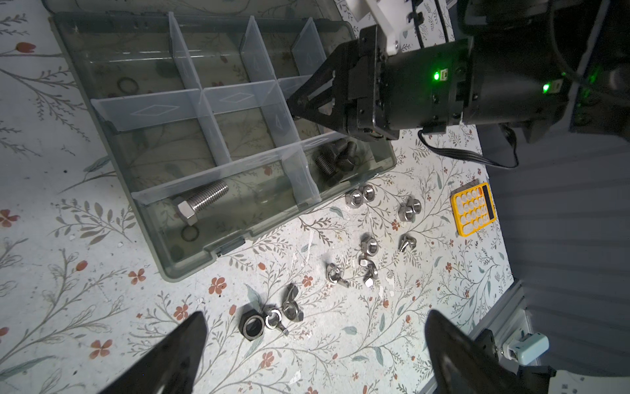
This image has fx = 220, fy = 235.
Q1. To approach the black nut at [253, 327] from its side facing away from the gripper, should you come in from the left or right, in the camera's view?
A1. left

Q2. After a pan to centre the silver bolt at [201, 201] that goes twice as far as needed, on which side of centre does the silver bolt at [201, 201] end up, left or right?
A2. right

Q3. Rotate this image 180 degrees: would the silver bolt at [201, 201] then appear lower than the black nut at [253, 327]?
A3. yes

